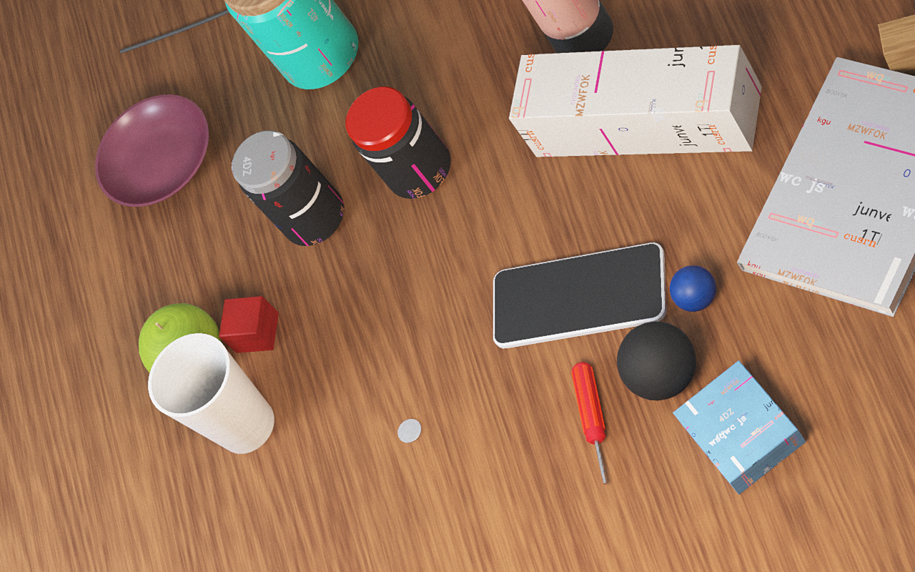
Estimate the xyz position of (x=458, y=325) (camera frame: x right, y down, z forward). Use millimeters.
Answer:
(1, 36, 2123)

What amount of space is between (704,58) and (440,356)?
1.157 feet

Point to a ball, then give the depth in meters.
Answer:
(693, 288), 2.005 meters

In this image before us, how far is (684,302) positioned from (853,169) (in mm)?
185

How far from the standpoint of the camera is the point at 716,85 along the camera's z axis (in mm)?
2044

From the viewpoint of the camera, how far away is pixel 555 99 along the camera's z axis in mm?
2103

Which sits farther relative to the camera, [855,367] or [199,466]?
[199,466]

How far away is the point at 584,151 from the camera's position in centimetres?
214.5

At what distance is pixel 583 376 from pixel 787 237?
211 mm

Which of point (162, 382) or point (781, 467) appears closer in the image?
point (781, 467)

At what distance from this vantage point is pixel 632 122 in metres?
2.079

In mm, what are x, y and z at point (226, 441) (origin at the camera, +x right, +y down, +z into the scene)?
(-206, 139, 2116)

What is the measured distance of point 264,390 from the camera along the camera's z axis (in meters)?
2.172

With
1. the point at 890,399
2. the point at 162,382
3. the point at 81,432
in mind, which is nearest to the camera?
the point at 890,399

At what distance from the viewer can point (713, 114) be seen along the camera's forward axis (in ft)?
6.692

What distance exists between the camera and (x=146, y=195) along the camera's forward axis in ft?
7.614

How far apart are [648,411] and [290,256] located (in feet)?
1.344

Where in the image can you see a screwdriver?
(590, 409)

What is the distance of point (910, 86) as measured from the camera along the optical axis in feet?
6.679
